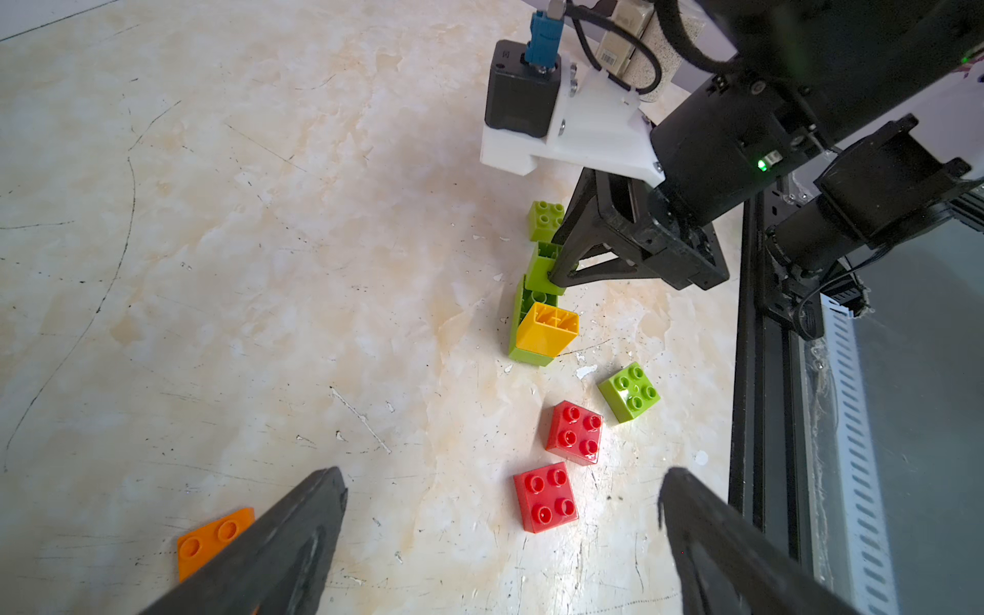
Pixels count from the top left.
> If a second camera were placed far out along the first camera's view direction, facing back at it, which object would it see as closer, the orange brick seen at (216,534) or the lime brick seen at (629,391)?
the lime brick
> Is it true that the lime brick seen at (629,391) is closer to the camera than the orange brick seen at (216,534)?
no
> If I flick the orange brick seen at (216,534) sideways toward whichever left-or-right border of the image is closest, does it go left or right?
left
